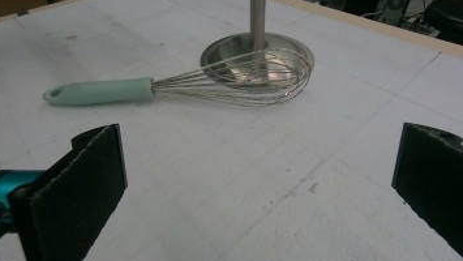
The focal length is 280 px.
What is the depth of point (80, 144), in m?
0.07
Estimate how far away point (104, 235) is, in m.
0.20
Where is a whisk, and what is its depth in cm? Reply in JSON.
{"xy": [260, 78], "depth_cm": 33.3}
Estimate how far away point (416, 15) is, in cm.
180.2
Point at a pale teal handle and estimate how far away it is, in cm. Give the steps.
Position in the image: (90, 93)
Edge pixels: (43, 97), (151, 88)
Size in pixels = sqrt((151 - 43)^2 + (97 - 88)^2) = 108 px
Physical size ≈ 12.2 cm
Distance from the camera = focal length * physical size / size in pixels = 280 * 12.2 / 108 = 31.6 cm
